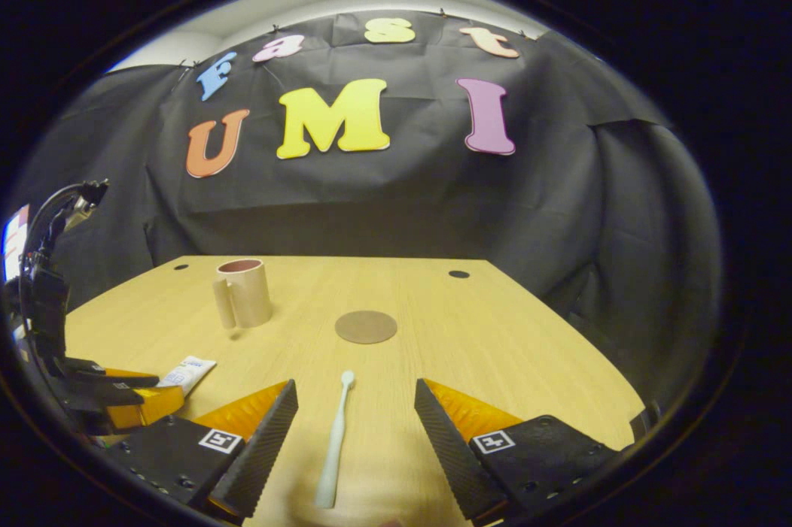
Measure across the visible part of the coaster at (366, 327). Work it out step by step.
Actual size ~ 9.1 cm
Opposite edges: (335, 327), (397, 327)
Size in the image = 397 - 335 = 62 px
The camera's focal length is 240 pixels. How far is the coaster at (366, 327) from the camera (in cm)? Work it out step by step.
Depth = focal length * actual size / size in the image = 240 * 9.1 / 62 = 35.2 cm
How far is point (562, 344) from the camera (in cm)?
25.9
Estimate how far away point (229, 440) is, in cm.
6.2
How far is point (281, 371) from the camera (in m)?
0.252
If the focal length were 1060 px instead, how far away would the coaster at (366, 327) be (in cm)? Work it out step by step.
Depth = focal length * actual size / size in the image = 1060 * 9.1 / 62 = 155.6 cm
